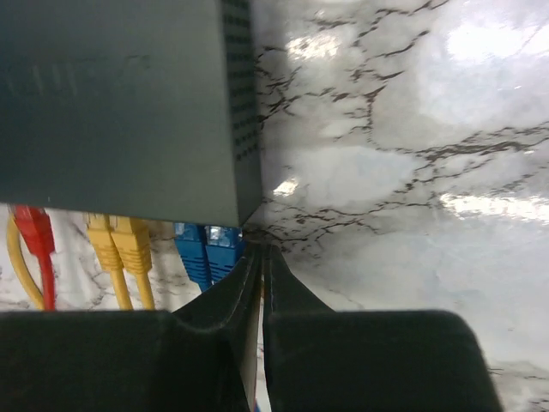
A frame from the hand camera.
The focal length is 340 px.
If you want to line up with the red plug seen at (33, 223), is it a left or a right move?
Options: right | left

left

Right or left: which way to slide the gripper toward the yellow plug seen at (130, 231)?
Options: right | left

left

Forward gap along the approach axis between gripper tips and the yellow plug seen at (130, 231)?

0.007 m

Would a 0.044 m advance of the TCP along its approach vector fall short of the red plug seen at (33, 223)?
Options: Yes | No

No

